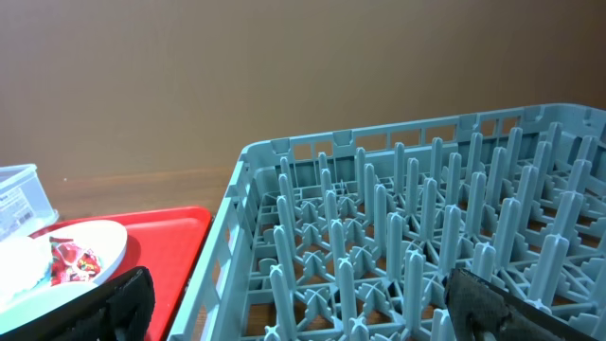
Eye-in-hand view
If I'm looking through this camera, how far away is the surface at (374, 93)? Tell me briefly.
57.4 cm, roughly.
Which is further off, the surface at (232, 249) or the surface at (211, 188)? Tell me briefly.
It would be the surface at (211, 188).
So how far away from us is the surface at (227, 136) in this picture? Tell me briefly.
I'd say 62.6 cm.
How much larger is the depth of the surface at (516, 50) than that of the surface at (410, 196)? Tell me briefly.
Roughly 14.0 cm farther from the camera.
is the camera less than 42 cm away from the surface at (356, 29)
True or false?
false
Calculate the distance from the surface at (410, 196) to the surface at (356, 29). Tell me briefly.
The distance is about 31.4 cm.
